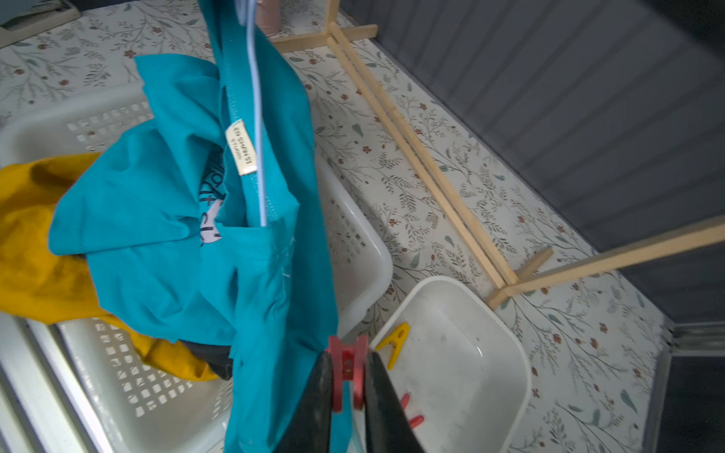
How big is the gap between the gripper tips and the yellow clothespin @ column 396, row 338?
25.5cm
